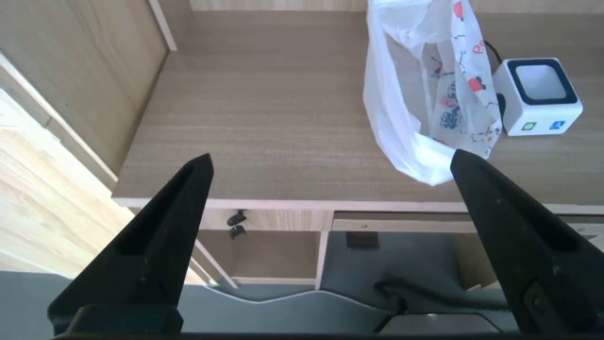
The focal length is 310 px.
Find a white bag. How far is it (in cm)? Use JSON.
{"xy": [428, 93], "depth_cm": 52.9}
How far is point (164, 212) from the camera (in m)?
0.095
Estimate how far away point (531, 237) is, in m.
0.082
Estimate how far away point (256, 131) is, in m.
0.483
